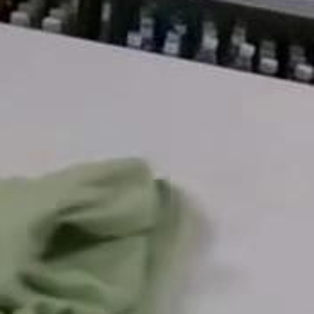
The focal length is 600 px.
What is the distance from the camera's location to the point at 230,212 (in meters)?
0.380

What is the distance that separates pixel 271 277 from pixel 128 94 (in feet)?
0.774

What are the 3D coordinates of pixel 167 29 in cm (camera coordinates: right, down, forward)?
(2.6, -29.2, 143.5)

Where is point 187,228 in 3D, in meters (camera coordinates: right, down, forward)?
(0.018, 0.044, 0.357)

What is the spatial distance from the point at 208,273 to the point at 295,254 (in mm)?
62

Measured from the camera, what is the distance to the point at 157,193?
0.356m

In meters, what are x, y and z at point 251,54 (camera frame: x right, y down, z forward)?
(0.206, -0.217, 1.313)

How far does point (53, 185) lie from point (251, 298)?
0.134m

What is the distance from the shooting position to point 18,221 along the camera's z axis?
12.46 inches

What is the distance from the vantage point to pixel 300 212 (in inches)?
15.51

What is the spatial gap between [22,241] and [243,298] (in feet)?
0.388

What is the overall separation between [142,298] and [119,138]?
0.563ft

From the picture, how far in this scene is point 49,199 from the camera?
334 mm

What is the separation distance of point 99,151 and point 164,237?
0.332 ft

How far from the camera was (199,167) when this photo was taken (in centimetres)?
42.3

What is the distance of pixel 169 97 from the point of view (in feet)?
1.714

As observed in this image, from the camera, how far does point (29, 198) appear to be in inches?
13.44

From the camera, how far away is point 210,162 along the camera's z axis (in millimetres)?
434
